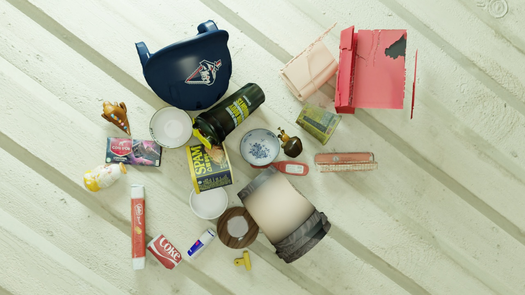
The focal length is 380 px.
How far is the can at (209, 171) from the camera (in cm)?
102.3
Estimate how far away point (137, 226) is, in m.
1.00
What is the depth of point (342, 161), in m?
1.07
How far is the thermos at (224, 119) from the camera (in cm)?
102.8
